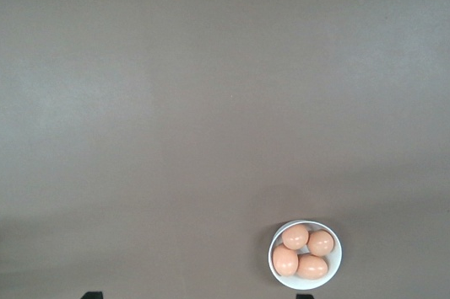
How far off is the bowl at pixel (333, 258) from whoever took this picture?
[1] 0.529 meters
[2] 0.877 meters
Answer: [1]
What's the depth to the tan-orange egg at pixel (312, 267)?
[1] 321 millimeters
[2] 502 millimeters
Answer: [2]
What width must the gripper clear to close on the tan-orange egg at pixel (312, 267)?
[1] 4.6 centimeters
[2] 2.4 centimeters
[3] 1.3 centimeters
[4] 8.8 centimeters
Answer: [1]
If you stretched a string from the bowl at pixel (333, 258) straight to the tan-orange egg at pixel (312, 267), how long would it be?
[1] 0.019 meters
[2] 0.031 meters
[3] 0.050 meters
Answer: [3]
